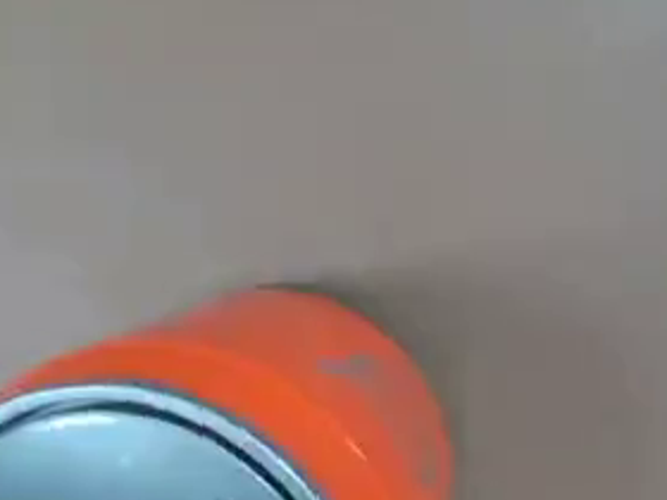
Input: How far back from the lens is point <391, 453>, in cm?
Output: 33.2 cm
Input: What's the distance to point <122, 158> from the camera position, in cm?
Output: 48.8 cm
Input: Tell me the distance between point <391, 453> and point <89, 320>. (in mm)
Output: 227 mm
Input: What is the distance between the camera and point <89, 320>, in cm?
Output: 49.6 cm
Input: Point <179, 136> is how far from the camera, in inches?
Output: 19.0 in
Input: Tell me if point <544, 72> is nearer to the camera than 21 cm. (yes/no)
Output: no
